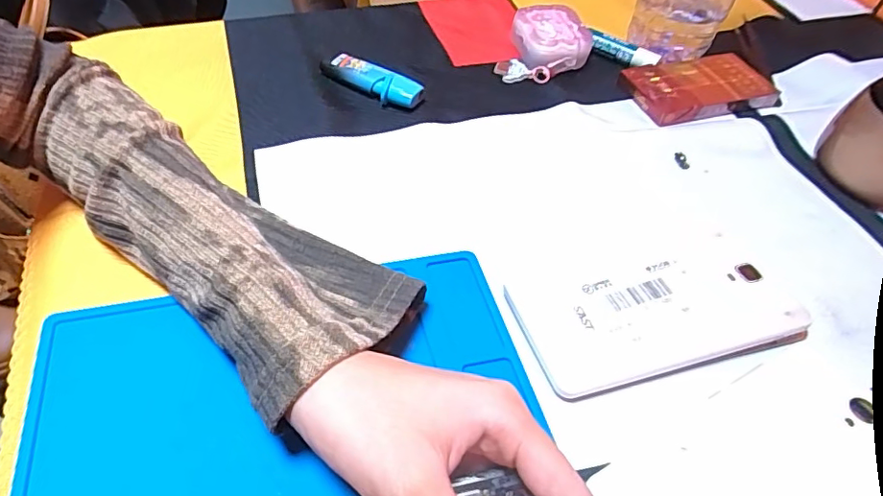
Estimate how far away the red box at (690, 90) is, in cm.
40.6
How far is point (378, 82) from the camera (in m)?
0.397
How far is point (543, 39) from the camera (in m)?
0.418
